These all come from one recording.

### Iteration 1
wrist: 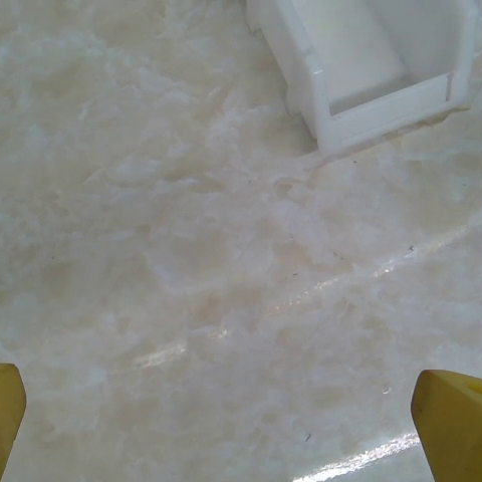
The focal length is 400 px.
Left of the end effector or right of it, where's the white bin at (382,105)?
Going by the photo, right.

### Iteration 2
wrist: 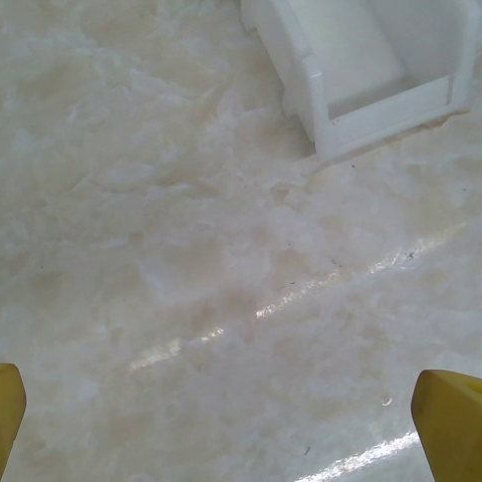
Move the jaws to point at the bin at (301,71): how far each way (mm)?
55 millimeters to the right and 61 millimeters up should do it.

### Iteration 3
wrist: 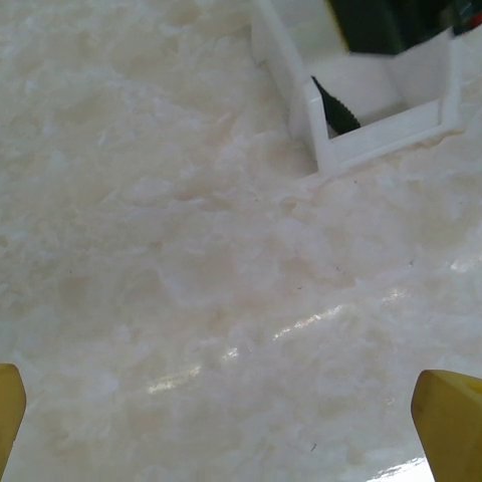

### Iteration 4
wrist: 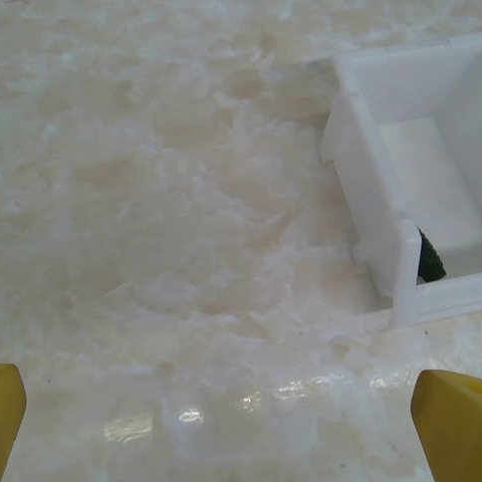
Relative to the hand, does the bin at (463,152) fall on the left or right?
I'm going with right.
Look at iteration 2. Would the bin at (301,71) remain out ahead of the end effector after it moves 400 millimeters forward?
No
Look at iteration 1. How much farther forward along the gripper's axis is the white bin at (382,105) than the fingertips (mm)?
Something like 236 millimeters.
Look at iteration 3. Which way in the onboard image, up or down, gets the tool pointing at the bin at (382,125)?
Go up to aim at the bin at (382,125).
